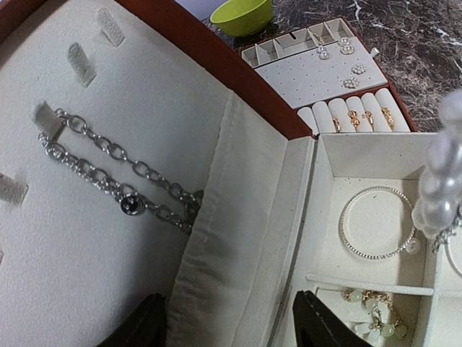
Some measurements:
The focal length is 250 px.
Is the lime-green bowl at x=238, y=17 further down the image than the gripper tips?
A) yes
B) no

B) no

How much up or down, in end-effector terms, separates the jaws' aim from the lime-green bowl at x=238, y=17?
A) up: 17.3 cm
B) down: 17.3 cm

A) up: 17.3 cm

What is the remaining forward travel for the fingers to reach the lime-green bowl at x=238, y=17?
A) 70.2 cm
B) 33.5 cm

B) 33.5 cm

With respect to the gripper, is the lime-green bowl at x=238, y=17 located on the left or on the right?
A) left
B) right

B) right

